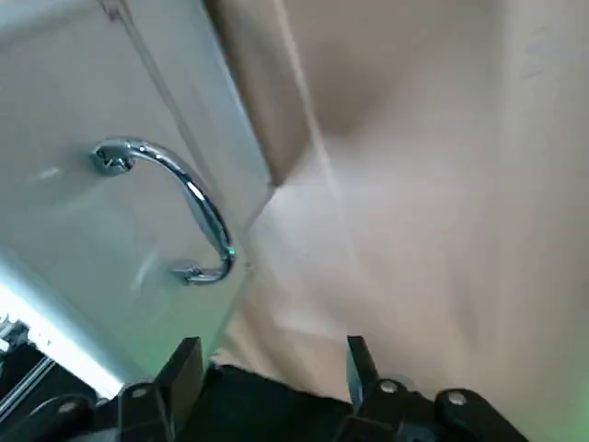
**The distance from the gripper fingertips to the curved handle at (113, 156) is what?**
~15.0 cm

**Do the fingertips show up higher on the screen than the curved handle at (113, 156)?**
no

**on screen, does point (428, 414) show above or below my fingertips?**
below

